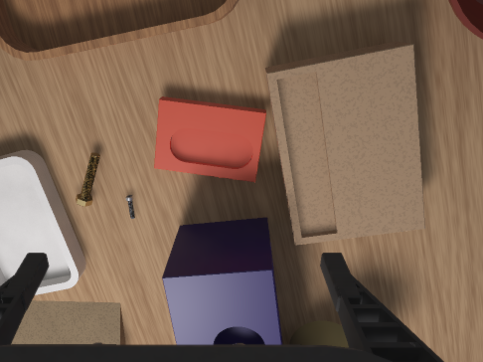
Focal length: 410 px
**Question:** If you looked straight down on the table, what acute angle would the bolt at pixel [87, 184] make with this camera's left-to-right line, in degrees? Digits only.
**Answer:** 70

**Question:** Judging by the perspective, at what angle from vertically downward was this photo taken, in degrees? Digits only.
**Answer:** 21

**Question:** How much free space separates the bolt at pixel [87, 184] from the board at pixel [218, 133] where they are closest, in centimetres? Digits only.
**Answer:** 4.5

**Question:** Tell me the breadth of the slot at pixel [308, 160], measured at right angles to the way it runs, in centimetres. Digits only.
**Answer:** 2.5

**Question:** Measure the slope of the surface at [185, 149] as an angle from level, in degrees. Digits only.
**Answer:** 0

